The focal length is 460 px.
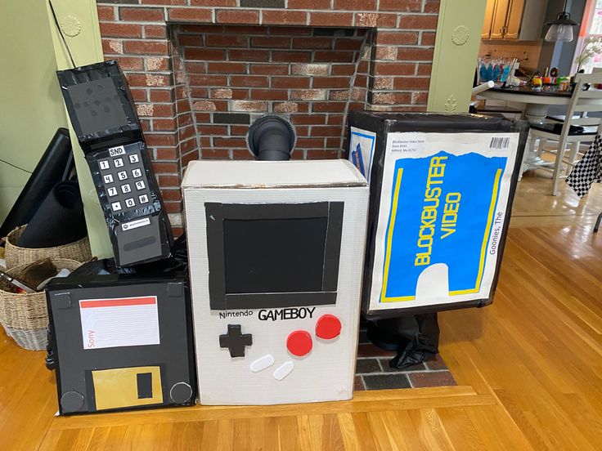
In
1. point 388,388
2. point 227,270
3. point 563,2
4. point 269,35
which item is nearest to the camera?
point 227,270

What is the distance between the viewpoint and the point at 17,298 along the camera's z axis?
171cm

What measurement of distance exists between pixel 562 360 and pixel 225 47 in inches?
76.8

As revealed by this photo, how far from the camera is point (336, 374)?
1586 mm

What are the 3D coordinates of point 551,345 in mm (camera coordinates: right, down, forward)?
(1077, 515, 1984)

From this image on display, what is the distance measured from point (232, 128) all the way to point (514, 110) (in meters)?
3.87

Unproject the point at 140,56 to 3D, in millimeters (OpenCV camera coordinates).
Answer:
(-633, -665, 1818)

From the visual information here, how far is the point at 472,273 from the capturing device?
1674 millimetres

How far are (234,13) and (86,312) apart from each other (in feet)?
4.02

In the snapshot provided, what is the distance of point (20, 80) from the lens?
2506 mm

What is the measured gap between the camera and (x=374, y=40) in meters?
1.95

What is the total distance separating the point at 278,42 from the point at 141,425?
1.62 metres

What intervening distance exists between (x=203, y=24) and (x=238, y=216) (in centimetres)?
94

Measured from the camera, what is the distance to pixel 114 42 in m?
1.79

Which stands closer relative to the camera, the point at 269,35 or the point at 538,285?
the point at 269,35

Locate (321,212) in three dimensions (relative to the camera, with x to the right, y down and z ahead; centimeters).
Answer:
(6, -4, 137)

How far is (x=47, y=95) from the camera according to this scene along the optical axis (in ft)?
8.33

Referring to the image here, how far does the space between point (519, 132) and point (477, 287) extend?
0.57 meters

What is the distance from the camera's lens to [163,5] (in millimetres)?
1759

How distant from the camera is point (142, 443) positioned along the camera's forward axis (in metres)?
1.44

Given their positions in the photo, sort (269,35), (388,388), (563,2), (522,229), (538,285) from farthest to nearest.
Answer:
(563,2) → (522,229) → (538,285) → (269,35) → (388,388)

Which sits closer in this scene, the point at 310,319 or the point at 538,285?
the point at 310,319

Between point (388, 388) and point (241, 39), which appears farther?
point (241, 39)
